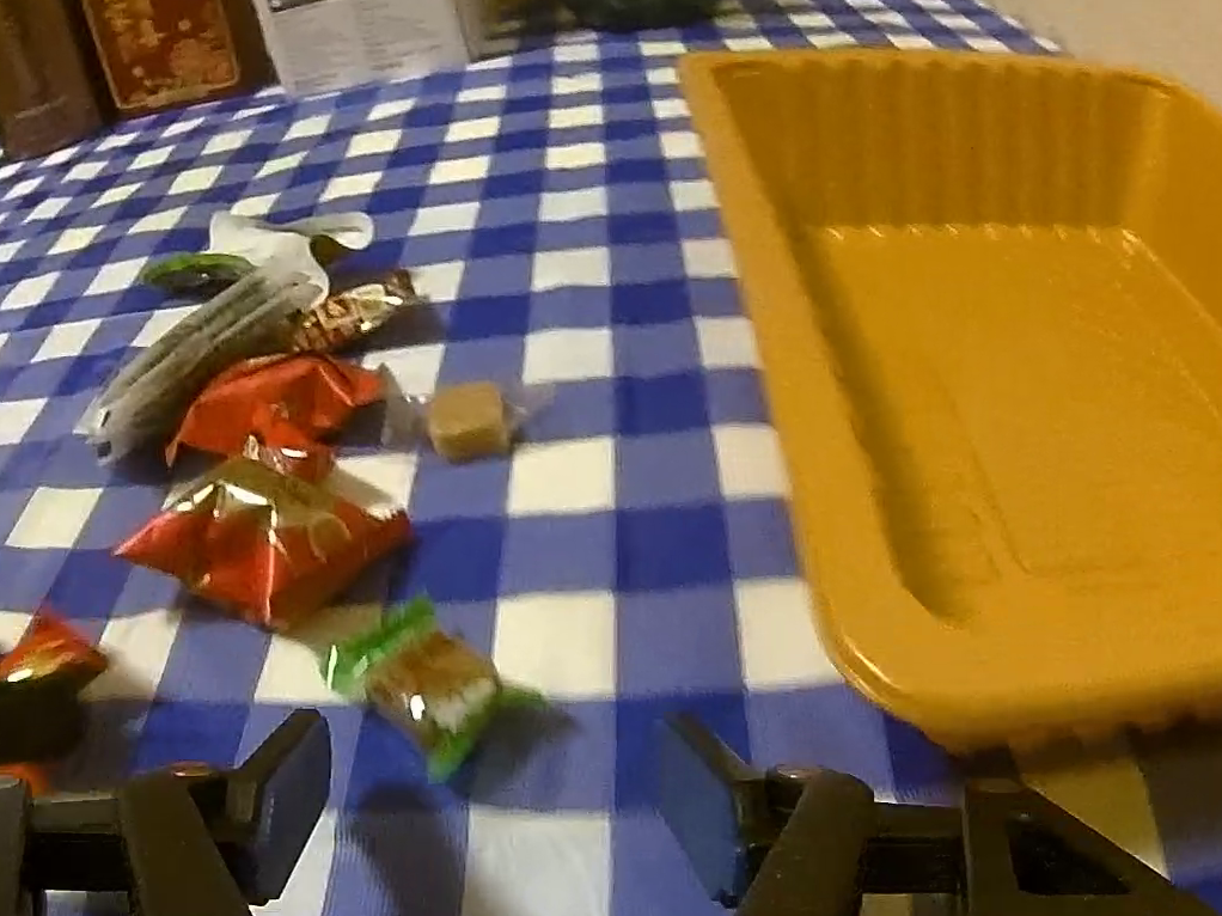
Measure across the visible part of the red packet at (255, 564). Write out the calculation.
True size ≈ 3.5 cm
Opposite edges: (239, 614), (286, 476)
Apparent size = √((286 − 239)² + (614 − 476)²) = 146 px
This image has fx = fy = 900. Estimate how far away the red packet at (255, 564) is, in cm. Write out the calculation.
Depth = focal length × true size / apparent size = 900 × 3.5 / 146 = 21.6 cm
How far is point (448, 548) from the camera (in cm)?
22.5
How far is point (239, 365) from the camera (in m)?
0.273
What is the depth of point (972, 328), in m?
0.253
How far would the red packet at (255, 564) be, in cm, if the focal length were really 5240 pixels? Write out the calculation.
Depth = focal length × true size / apparent size = 5240 × 3.5 / 146 = 125.6 cm
